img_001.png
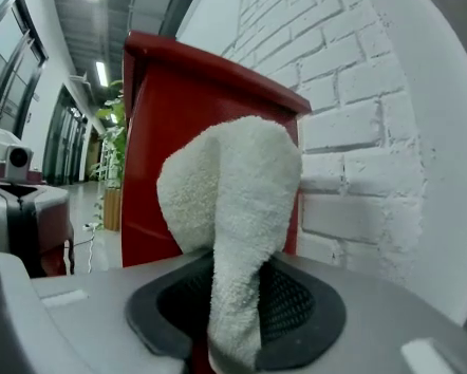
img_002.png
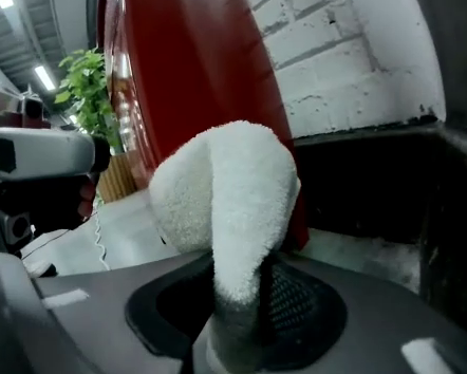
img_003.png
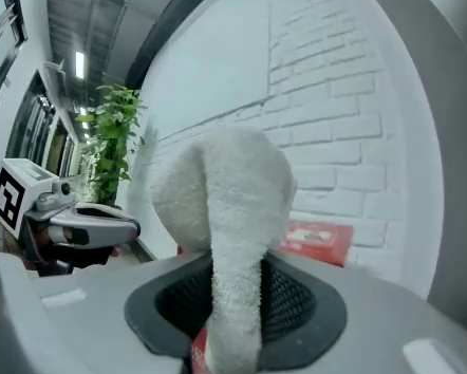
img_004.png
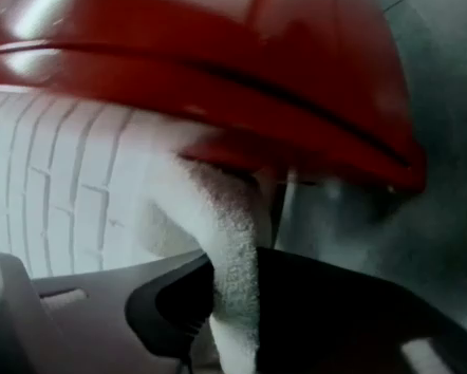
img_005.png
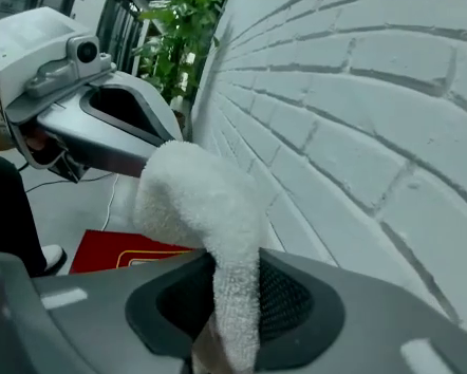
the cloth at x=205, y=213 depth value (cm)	9
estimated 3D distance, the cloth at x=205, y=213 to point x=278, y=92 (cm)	29
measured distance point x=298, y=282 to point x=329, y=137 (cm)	17
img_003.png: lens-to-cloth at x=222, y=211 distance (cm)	9
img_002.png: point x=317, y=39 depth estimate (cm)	16
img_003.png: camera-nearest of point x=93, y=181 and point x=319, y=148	point x=319, y=148
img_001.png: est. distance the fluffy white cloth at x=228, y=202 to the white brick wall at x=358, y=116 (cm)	20
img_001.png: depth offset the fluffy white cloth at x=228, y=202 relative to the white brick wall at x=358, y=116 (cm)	-7
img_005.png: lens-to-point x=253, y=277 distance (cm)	9
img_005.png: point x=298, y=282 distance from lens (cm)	6
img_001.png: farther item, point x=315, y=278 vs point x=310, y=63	point x=310, y=63
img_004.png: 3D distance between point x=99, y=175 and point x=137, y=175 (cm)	7
